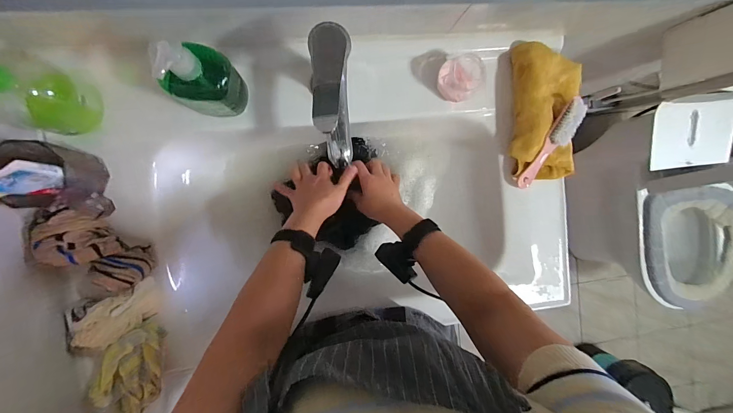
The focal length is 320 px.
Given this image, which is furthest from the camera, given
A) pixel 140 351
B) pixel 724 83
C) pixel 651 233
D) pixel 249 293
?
pixel 651 233

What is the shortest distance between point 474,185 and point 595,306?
1332mm

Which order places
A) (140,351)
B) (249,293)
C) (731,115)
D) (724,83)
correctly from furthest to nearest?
(731,115), (724,83), (140,351), (249,293)

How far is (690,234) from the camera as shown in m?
1.11

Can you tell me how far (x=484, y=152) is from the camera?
22.20 inches

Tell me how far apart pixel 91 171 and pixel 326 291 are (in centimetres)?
37.5

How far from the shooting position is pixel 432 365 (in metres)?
0.26

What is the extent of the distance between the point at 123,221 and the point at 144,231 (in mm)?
30

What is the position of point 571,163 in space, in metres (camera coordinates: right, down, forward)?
(0.350, -0.074, 0.543)

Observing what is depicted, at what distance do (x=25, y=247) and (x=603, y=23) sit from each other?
1073mm

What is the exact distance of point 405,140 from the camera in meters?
0.61

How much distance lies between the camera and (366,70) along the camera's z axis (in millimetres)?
541

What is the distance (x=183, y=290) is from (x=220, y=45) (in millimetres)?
377

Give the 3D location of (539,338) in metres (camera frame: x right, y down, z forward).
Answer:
(0.179, 0.137, 0.329)

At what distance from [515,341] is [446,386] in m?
0.15

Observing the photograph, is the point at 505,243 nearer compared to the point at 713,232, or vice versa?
the point at 505,243

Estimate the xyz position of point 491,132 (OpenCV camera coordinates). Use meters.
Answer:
(0.215, -0.128, 0.545)

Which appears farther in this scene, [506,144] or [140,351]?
[506,144]

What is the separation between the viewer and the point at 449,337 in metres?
0.53

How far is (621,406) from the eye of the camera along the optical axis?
23.5cm

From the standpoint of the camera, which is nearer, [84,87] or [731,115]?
[84,87]

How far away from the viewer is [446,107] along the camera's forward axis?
56.2 cm

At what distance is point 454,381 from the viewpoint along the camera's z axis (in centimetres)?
24.2
